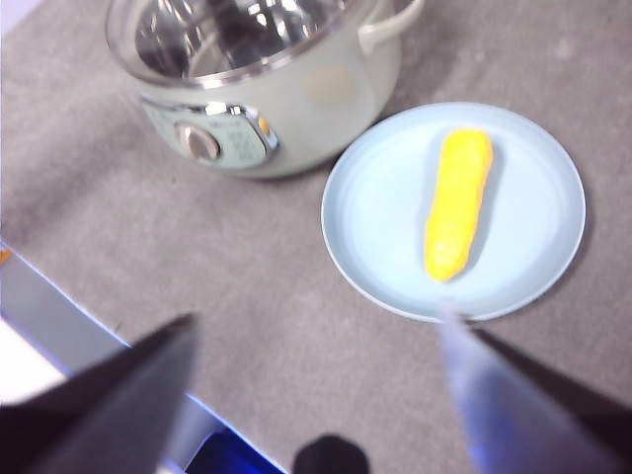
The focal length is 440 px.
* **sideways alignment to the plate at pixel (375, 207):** right: 46 mm
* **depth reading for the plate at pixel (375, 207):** 389 mm
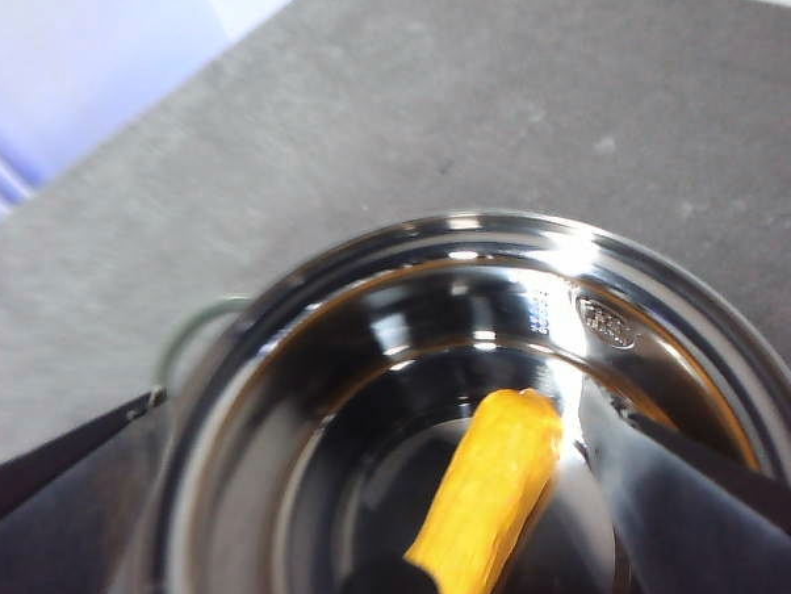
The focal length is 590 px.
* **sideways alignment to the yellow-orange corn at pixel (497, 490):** right: 47 mm
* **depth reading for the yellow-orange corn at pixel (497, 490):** 240 mm
